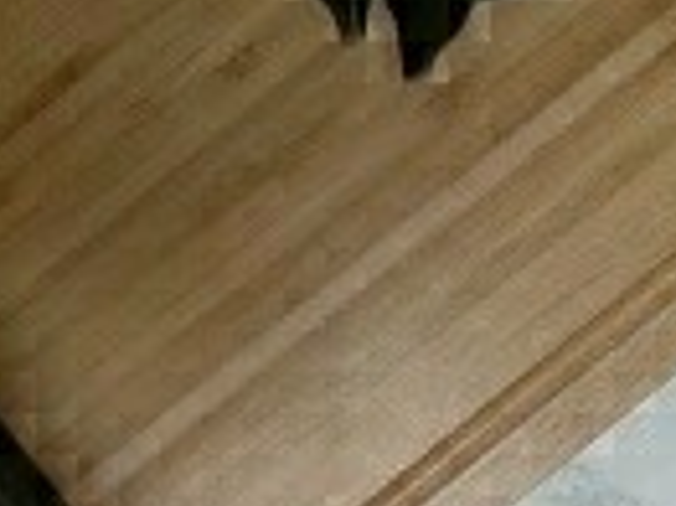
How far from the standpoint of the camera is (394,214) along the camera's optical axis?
17.77 inches

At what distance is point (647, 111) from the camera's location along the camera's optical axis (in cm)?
45.9

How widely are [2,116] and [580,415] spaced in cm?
18.1

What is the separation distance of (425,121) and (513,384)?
77mm

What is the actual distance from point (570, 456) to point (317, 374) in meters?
0.071

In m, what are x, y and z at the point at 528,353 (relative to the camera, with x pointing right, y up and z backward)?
(0.051, -0.028, -0.449)

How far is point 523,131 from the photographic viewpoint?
0.456 m

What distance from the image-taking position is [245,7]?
0.456 m

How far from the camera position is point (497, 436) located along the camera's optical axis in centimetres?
44.8

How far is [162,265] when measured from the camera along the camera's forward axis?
0.445 metres

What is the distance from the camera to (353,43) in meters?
0.456

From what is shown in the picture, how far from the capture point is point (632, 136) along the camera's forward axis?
458 mm

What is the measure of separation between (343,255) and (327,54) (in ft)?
0.188

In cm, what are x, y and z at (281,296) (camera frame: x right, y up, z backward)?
(-1.6, -1.2, -44.6)

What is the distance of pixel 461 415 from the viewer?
446 mm

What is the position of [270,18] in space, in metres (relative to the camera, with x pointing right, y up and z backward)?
(-0.019, 0.066, -0.456)

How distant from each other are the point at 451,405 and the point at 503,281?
0.121 ft

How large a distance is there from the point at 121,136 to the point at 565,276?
0.128m
